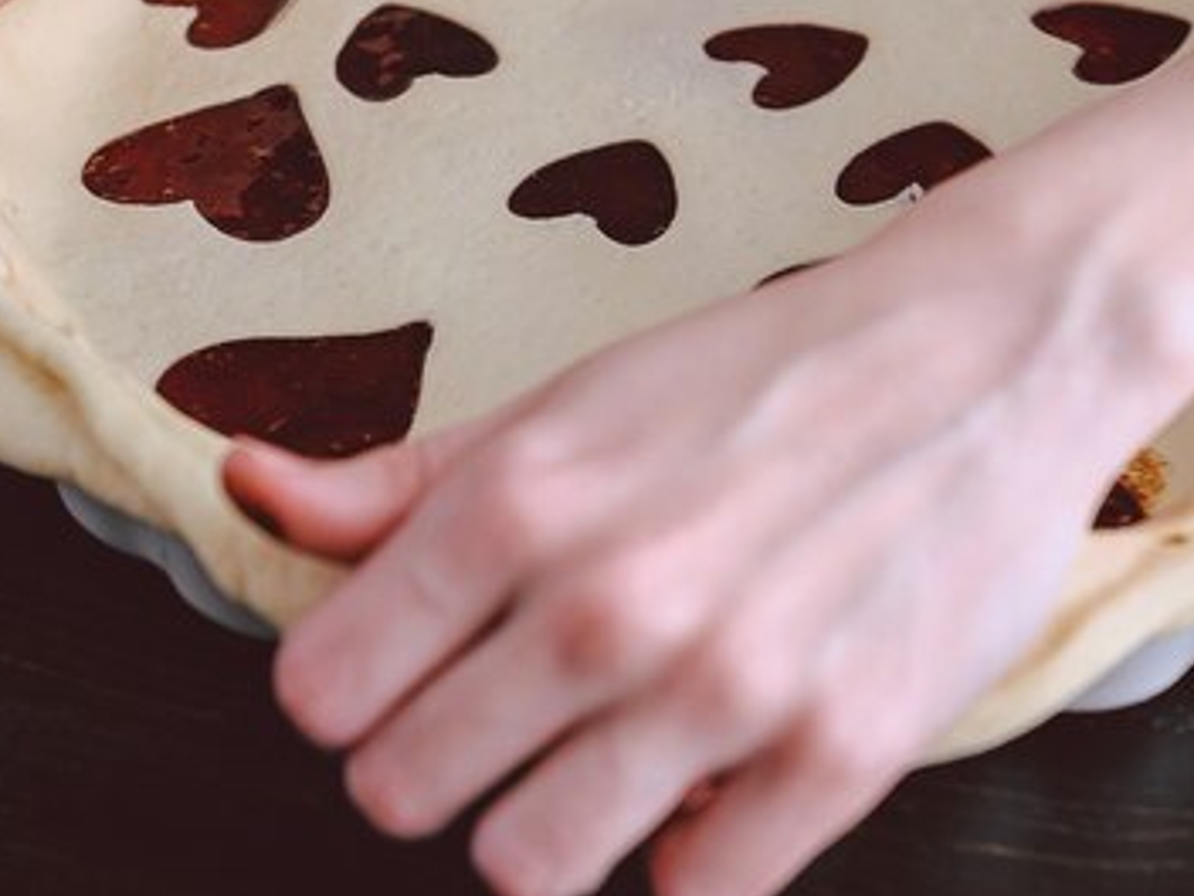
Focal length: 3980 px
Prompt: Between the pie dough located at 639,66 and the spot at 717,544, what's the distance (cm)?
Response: 18.4

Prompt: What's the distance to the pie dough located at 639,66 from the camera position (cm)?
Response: 66.9

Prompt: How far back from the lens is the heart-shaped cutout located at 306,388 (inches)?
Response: 23.8

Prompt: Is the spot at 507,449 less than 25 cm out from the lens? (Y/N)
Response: N

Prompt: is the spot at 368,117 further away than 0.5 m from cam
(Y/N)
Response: Y

